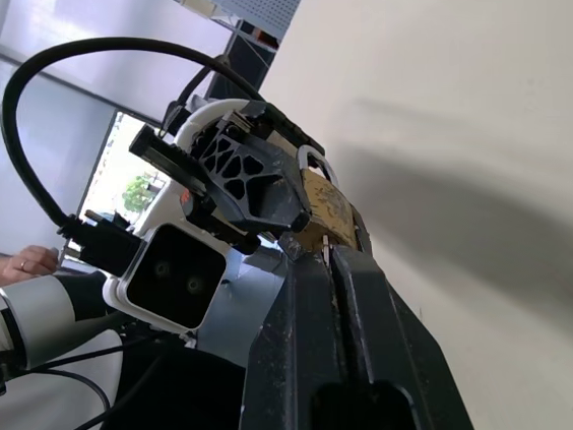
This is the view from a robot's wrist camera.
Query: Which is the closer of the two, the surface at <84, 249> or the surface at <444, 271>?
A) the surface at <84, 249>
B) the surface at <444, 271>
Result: A)
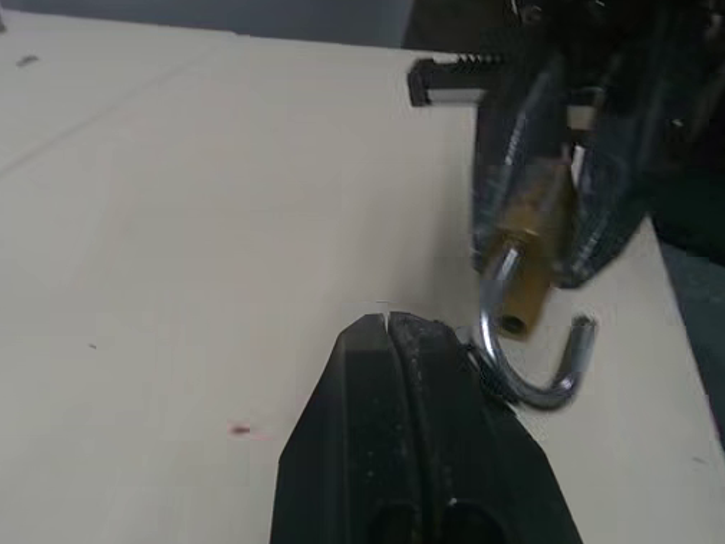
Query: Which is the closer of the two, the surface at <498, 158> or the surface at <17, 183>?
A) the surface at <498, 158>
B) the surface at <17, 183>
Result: A)
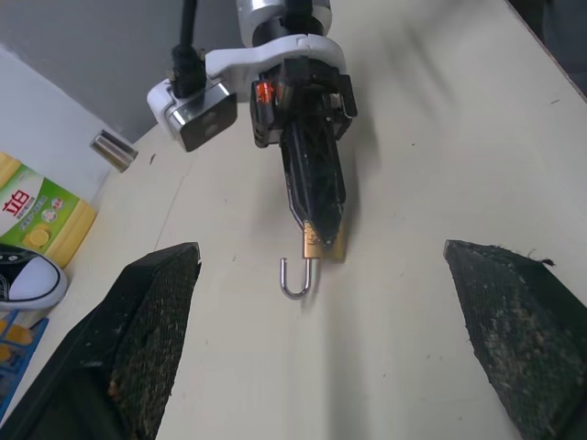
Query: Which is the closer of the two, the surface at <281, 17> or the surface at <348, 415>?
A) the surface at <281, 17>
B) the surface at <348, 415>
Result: B)
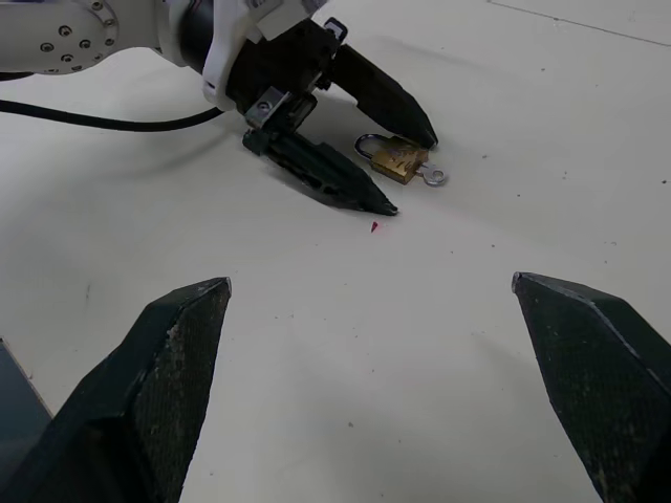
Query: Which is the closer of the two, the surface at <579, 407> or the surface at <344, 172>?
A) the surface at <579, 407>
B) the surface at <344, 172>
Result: A)
